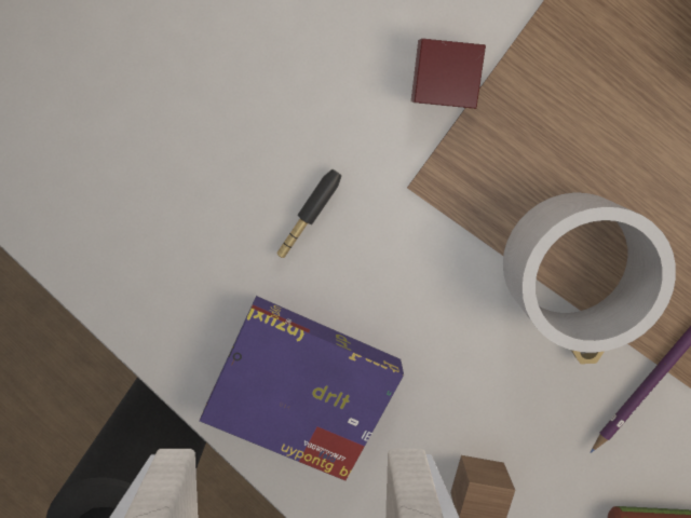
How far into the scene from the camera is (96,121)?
40.1cm

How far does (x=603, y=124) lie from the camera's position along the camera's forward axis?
1.315ft

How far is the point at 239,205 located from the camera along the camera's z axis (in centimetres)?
41.7

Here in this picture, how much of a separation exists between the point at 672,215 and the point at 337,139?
0.23 meters

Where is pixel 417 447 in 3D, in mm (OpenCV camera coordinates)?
(53, 139, 467)

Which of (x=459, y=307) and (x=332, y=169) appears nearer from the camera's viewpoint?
(x=332, y=169)

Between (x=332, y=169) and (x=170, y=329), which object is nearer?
(x=332, y=169)

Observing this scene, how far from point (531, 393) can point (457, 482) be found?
0.282 feet

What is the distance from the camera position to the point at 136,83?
39.5cm

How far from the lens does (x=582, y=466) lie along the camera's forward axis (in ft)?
1.55

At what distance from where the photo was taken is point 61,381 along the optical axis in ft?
4.57

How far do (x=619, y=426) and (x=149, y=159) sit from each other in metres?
0.37

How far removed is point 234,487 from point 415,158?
49.31 inches

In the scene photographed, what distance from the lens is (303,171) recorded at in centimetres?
41.1

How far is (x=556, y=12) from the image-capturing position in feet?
1.25

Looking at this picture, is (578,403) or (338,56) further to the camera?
(578,403)

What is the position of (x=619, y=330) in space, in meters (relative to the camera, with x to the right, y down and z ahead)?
(0.170, 0.045, 0.393)
